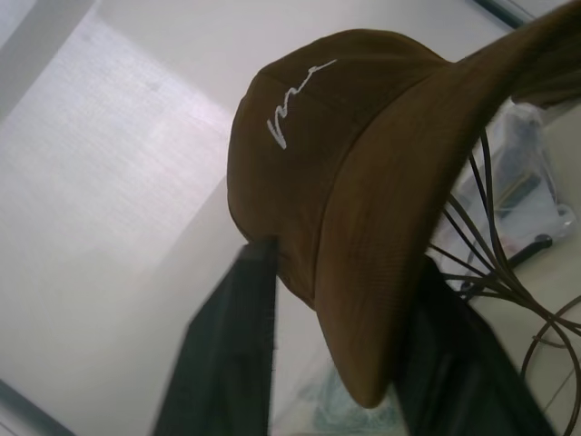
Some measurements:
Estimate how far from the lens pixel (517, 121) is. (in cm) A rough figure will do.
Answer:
54 cm
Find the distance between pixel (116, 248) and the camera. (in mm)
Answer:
815 mm
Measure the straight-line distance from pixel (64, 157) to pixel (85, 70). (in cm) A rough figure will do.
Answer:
20 cm
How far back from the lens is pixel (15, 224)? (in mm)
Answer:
811 mm
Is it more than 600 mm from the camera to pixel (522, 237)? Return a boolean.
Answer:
false
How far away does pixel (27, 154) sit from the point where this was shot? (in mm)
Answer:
807 mm
